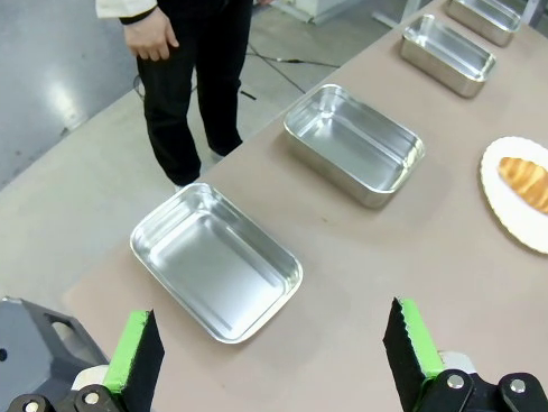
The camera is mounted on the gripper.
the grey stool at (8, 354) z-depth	0.810 m
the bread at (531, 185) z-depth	0.561 m
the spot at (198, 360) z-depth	0.440 m
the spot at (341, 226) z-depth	0.542 m
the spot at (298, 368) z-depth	0.445 m
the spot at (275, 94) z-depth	1.896 m
